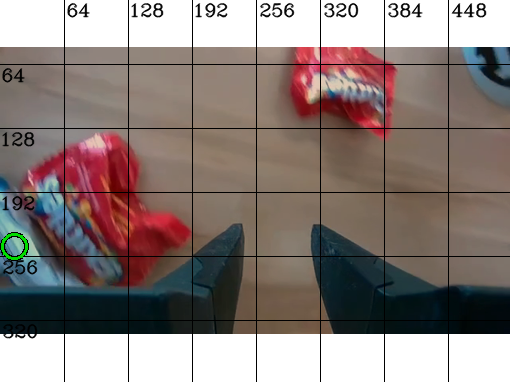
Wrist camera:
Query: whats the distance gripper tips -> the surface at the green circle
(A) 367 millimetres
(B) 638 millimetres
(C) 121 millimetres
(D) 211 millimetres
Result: C
